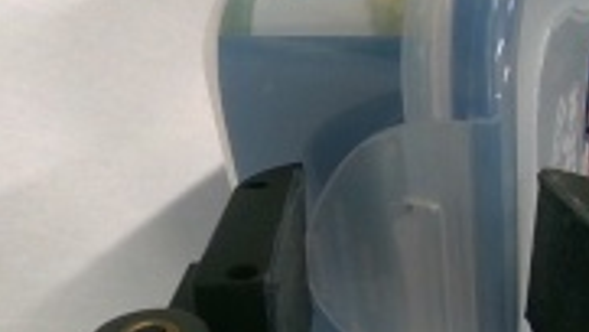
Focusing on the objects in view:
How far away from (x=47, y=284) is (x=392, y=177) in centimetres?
6.3

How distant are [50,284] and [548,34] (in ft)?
0.312

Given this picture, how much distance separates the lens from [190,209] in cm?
15.1

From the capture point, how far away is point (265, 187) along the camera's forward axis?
105 mm

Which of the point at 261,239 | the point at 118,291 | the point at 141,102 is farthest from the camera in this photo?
the point at 141,102

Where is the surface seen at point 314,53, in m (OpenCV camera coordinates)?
(0.003, -0.017, 0.112)

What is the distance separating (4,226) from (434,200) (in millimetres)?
75

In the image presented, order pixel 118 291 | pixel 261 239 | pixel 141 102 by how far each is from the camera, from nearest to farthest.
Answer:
pixel 261 239 → pixel 118 291 → pixel 141 102

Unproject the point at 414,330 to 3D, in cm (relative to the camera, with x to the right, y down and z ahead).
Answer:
(2.0, 2.7, 11.2)

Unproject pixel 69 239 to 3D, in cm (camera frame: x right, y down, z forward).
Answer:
(-4.0, 1.4, 13.3)

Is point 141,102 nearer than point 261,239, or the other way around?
point 261,239

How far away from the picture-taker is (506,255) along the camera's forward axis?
10.0 centimetres

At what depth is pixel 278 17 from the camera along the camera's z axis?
0.384 feet

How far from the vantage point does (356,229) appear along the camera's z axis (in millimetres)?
116

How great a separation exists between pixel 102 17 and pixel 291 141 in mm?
69

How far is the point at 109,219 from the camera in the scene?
14.0 cm

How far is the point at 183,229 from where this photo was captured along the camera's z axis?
148 mm

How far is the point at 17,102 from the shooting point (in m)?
0.144

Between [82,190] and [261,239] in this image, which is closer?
[261,239]

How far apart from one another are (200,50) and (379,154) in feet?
0.285

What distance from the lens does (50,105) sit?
148 millimetres

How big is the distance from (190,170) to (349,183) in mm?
53

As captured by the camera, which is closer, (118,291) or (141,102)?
(118,291)
